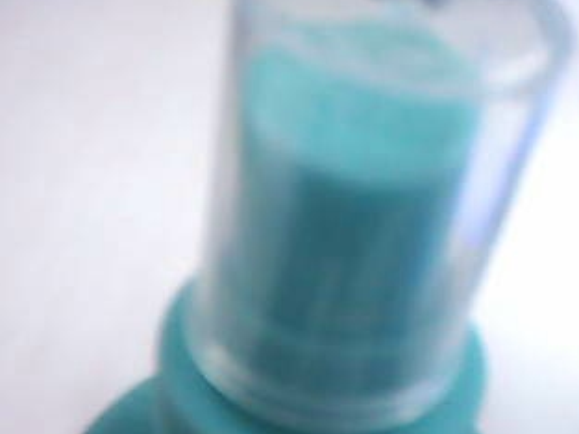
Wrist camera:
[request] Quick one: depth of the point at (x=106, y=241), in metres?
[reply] 0.209
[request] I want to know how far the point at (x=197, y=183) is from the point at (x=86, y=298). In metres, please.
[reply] 0.050
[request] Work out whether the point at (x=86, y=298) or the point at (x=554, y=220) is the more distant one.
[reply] point at (x=554, y=220)
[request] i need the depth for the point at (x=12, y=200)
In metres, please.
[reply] 0.218
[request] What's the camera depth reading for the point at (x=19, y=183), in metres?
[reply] 0.223
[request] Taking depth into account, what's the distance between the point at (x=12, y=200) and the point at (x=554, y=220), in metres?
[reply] 0.145
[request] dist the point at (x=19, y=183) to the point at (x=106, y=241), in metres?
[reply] 0.031
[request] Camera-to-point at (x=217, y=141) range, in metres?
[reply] 0.234
